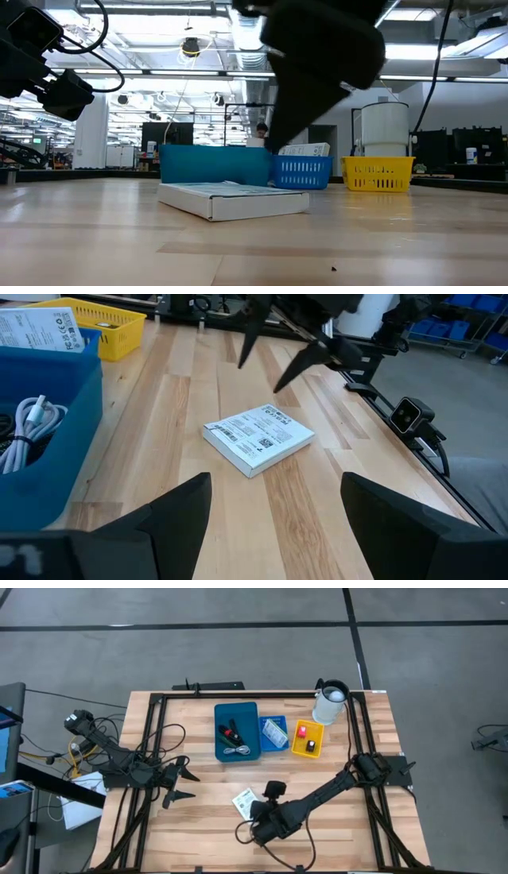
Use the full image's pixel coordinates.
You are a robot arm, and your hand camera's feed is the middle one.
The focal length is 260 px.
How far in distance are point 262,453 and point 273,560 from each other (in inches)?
4.82

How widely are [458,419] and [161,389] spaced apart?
9.307 feet

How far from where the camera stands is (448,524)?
6.3cm

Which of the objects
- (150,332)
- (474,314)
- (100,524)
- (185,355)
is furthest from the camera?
(474,314)

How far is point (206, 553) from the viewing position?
0.216 meters

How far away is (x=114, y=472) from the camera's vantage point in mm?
261

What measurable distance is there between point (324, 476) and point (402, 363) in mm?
3834

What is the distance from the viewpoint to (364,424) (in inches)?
17.77

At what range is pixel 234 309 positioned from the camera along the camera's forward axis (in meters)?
0.755

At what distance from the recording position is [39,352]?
285 mm

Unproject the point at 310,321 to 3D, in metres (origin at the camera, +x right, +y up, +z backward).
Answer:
(0.067, 0.145, -0.315)

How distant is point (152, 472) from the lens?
27.2 cm

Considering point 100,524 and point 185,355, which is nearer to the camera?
point 100,524

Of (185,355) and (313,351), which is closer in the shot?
(313,351)

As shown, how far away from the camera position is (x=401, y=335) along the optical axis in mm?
853

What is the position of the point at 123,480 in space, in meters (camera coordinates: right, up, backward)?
(-0.132, -0.041, -0.255)

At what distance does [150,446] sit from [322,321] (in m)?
0.256

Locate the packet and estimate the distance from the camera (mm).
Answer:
(258, 437), 329 mm
